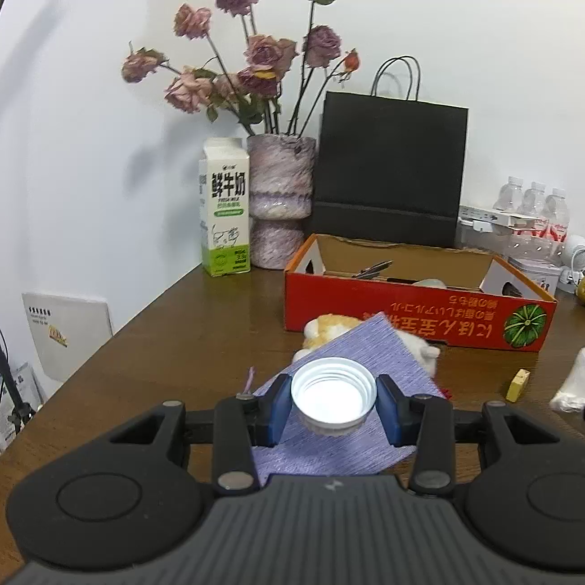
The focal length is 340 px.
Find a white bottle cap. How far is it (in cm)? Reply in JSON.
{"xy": [333, 396], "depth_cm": 14.4}
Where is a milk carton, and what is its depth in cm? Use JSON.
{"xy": [224, 216], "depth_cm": 51.5}
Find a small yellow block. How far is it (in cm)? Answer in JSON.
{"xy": [518, 385], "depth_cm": 27.1}
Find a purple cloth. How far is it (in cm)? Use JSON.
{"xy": [336, 454], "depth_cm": 20.5}
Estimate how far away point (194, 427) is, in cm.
9.3
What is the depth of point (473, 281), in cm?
56.8
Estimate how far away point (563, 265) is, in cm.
65.3
